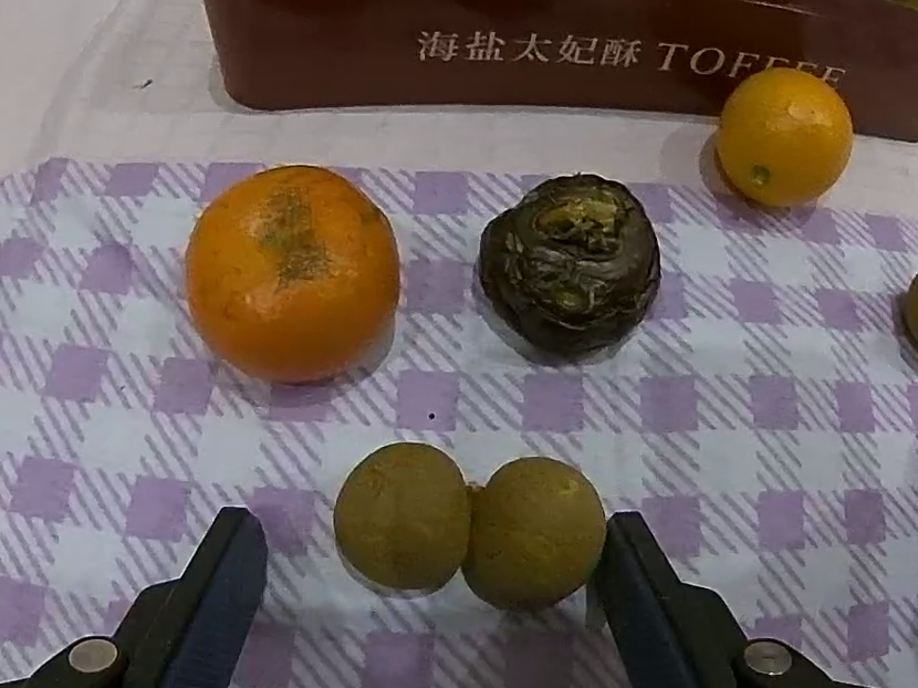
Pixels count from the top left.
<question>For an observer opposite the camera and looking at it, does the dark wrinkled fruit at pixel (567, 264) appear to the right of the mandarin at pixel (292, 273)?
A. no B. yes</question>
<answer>A</answer>
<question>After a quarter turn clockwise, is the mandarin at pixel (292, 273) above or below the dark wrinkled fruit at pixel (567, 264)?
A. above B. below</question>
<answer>A</answer>
